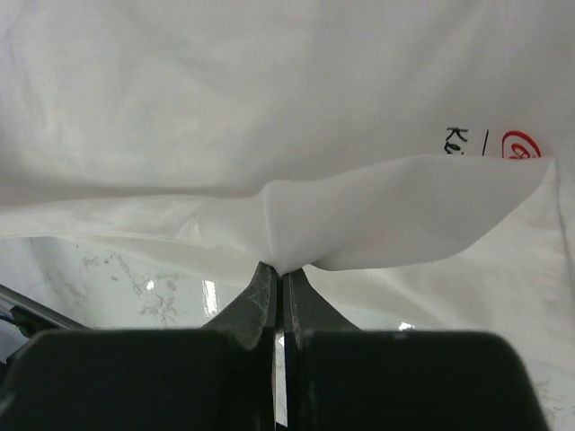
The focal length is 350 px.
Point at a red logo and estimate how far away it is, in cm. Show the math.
Pixel: (517, 145)
Endpoints: (521, 132), (521, 158)
Size in the image = 158 − 132 = 26 px
True size ≈ 1.4 cm
Depth = focal length × true size / size in the image = 350 × 1.4 / 26 = 18.8 cm
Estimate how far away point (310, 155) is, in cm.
23.7
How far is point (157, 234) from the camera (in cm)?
31.7
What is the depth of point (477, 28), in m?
0.168
